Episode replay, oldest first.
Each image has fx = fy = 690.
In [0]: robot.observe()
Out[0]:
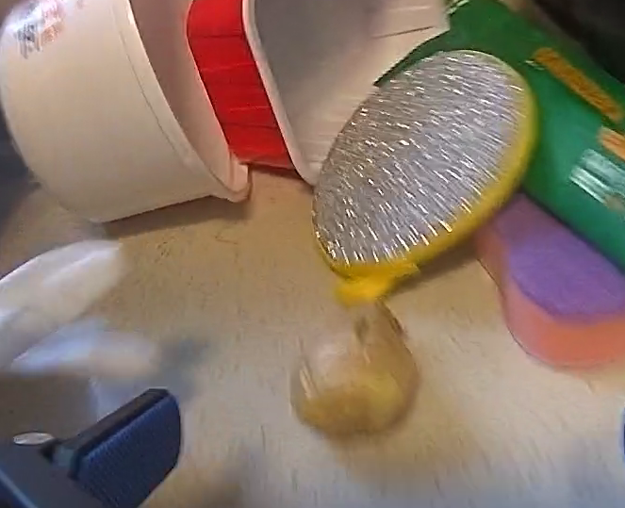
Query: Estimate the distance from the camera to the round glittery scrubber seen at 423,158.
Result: The depth is 11.1 inches.
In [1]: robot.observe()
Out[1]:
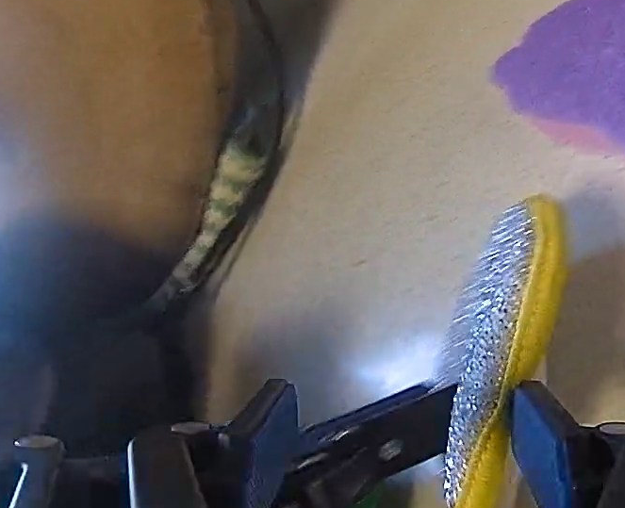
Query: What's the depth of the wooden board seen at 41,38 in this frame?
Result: Roughly 16.1 inches from the viewpoint.
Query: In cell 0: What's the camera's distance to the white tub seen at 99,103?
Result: It's roughly 10.9 inches from the lens.
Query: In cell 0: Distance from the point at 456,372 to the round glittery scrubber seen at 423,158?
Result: About 3.5 inches, straight-line.
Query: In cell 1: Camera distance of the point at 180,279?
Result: Looks like 19.1 inches.
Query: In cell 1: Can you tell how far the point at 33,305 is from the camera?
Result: Approximately 14.9 inches.
